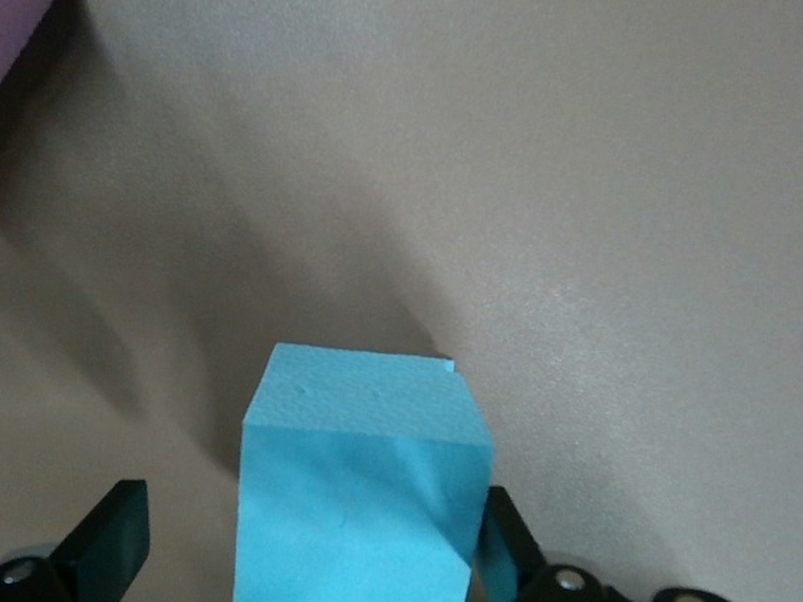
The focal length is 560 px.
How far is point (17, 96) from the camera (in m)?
0.167
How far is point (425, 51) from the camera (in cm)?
16.2
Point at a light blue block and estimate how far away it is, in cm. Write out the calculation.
Position in the image: (367, 447)
Endpoints: (241, 488), (481, 511)
Apparent size = √((481 − 241)² + (511 − 488)²) = 241 px
Physical size ≈ 5.7 cm
Depth = focal length × physical size / apparent size = 560 × 5.7 / 241 = 13.2 cm
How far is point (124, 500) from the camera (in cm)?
13.7
